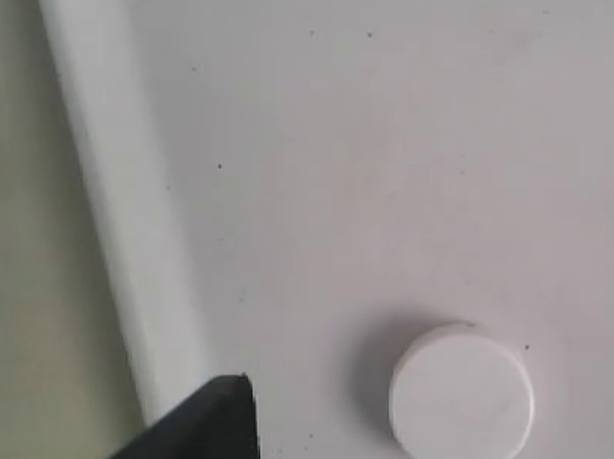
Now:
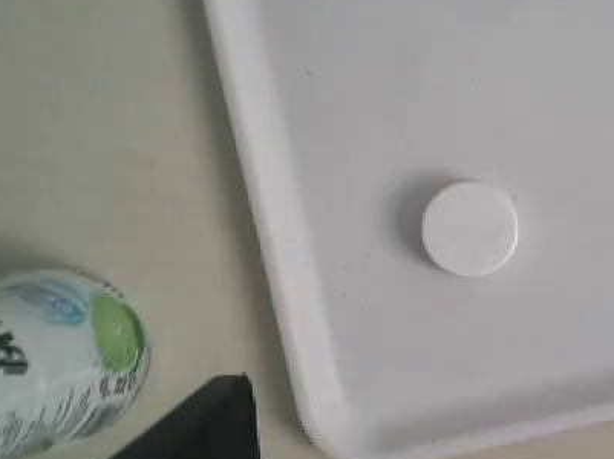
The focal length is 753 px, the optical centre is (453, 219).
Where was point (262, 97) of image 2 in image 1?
[148, 204]
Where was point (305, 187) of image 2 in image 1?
[215, 337]
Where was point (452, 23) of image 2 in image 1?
[431, 87]
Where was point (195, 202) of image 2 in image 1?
[52, 363]
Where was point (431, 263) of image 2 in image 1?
[403, 454]
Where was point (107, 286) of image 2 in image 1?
out of view
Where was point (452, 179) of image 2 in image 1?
[436, 323]
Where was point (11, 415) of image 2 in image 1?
out of view
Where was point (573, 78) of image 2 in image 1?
out of view
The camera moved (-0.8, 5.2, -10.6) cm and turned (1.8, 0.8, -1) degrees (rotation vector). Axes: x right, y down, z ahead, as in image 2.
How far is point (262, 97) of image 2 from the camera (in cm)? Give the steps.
In image 1: (148, 204)
Lens distortion: small
Without the rotation = (148, 204) rotated by (-1.8, -0.8, 1) degrees = (136, 222)
Shift in x = 136 − 262 = -126 px
Pixels from centre = 136 − 453 = -317 px
Depth = (focal length × move right − pixels from centre × move ahead) / shift = (753 × (-0.8) − (-317) × (-10.6)) / (-126) = (-602.4 − 3360.2) / (-126) = -3962.6 / (-126) = 31.4 cm
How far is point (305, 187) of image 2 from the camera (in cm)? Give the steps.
In image 1: (215, 337)
Lens distortion: small
Without the rotation = (215, 337) rotated by (-1.8, -0.8, 1) degrees = (200, 358)
Shift in y = 358 − 187 = 171 px
Pixels from centre = 358 − 219 = 139 px
Depth = (focal length × move down − pixels from centre × move ahead) / shift = (753 × 5.2 − 139 × (-10.6)) / 171 = (3915.6 − (-1473.4)) / 171 = 5389 / 171 = 31.5 cm
